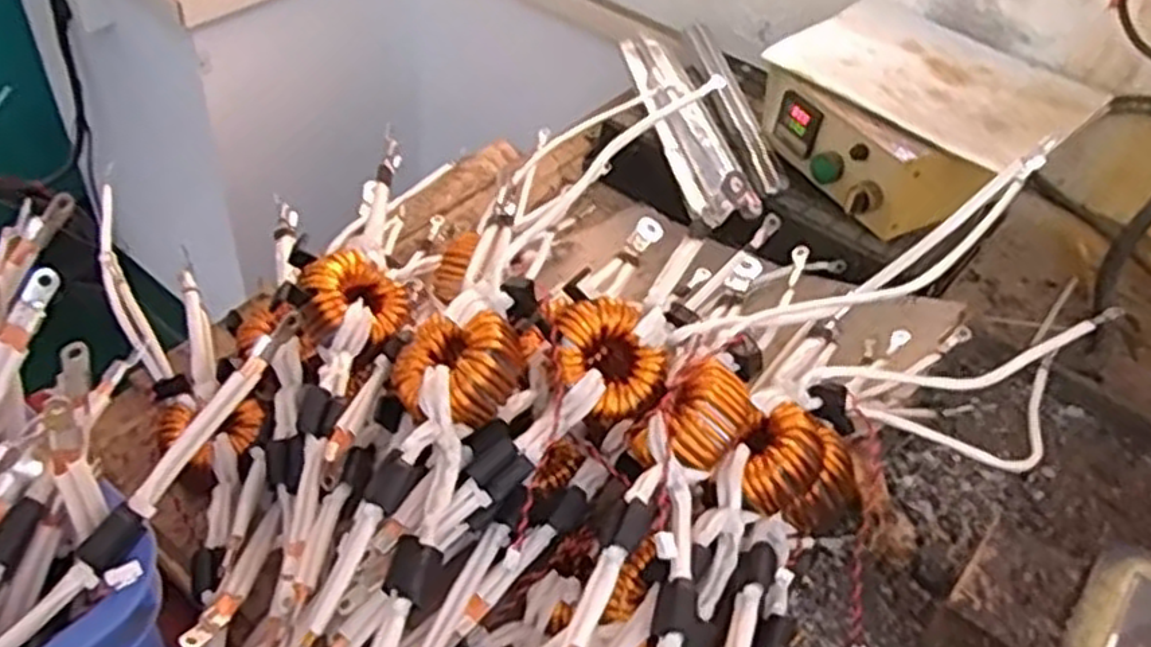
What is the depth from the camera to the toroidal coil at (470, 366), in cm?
56.1
